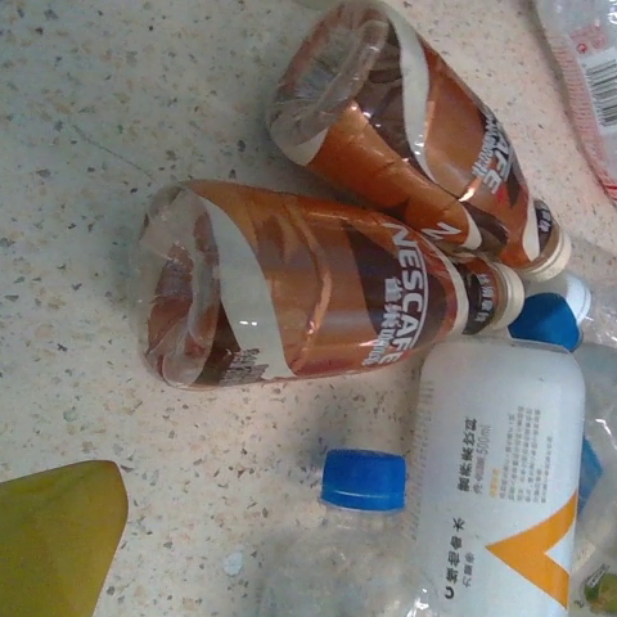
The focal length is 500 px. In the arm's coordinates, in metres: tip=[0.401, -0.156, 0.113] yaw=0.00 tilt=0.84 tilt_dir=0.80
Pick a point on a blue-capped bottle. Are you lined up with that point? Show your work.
Blue-capped bottle: pixel (347, 566)
Going straight down, the gripper lands at: (194, 427)
Offset right in the picture ≈ 0.055 m
Offset up in the picture ≈ -0.054 m
Picture right, in the arm's axes = (cos(yaw), sin(yaw)) = (cos(0.00), sin(0.00)) = (1.000, 0.000)
Picture up, in the arm's axes = (-sin(yaw), cos(yaw)) = (0.000, 1.000)
Move = offset right × picture right + offset up × picture up = 0.055 × (1.000, 0.000) + (-0.054) × (0.000, 1.000) = (0.055, -0.054) m
Goal = tip + move = (0.401, -0.156) + (0.055, -0.054) = (0.456, -0.210) m
Distance to move = √(0.055² + (-0.054)²) = 0.077 m
Lined up (within 0.02 m)? 0.077 ≥ 0.02, so no
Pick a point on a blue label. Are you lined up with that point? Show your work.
Blue label: pixel (590, 465)
Going straight down, the gripper lands at: (194, 427)
Offset right in the picture ≈ 0.183 m
Offset up in the picture ≈ -0.029 m
Picture right, in the arm's axes = (cos(yaw), sin(yaw)) = (cos(0.00), sin(0.00)) = (1.000, 0.000)
Picture up, in the arm's axes = (-sin(yaw), cos(yaw)) = (0.000, 1.000)
Move = offset right × picture right + offset up × picture up = 0.183 × (1.000, 0.000) + (-0.029) × (0.000, 1.000) = (0.183, -0.029) m
Goal = tip + move = (0.401, -0.156) + (0.183, -0.029) = (0.584, -0.185) m
Distance to move = √(0.183² + (-0.029)²) = 0.185 m
Lined up (within 0.02 m)? 0.185 ≥ 0.02, so no
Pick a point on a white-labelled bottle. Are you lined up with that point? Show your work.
White-labelled bottle: pixel (604, 41)
Going straight down, the gripper lands at: (194, 427)
Offset right in the picture ≈ 0.195 m
Offset up in the picture ≈ 0.193 m
Picture right, in the arm's axes = (cos(yaw), sin(yaw)) = (cos(0.00), sin(0.00)) = (1.000, 0.000)
Picture up, in the arm's axes = (-sin(yaw), cos(yaw)) = (0.000, 1.000)
Move = offset right × picture right + offset up × picture up = 0.195 × (1.000, 0.000) + 0.193 × (0.000, 1.000) = (0.195, 0.193) m
Goal = tip + move = (0.401, -0.156) + (0.195, 0.193) = (0.596, 0.037) m
Distance to move = √(0.195² + 0.193²) = 0.274 m
Lined up (within 0.02 m)? 0.274 ≥ 0.02, so no
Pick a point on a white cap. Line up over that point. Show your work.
White cap: pixel (567, 283)
Going straight down, the gripper lands at: (194, 427)
Offset right in the picture ≈ 0.176 m
Offset up in the picture ≈ 0.062 m
Picture right, in the arm's axes = (cos(yaw), sin(yaw)) = (cos(0.00), sin(0.00)) = (1.000, 0.000)
Picture up, in the arm's axes = (-sin(yaw), cos(yaw)) = (0.000, 1.000)
Move = offset right × picture right + offset up × picture up = 0.176 × (1.000, 0.000) + 0.062 × (0.000, 1.000) = (0.176, 0.062) m
Goal = tip + move = (0.401, -0.156) + (0.176, 0.062) = (0.577, -0.094) m
Distance to move = √(0.176² + 0.062²) = 0.187 m
Lined up already (within 0.02 m)? 0.187 ≥ 0.02, so no
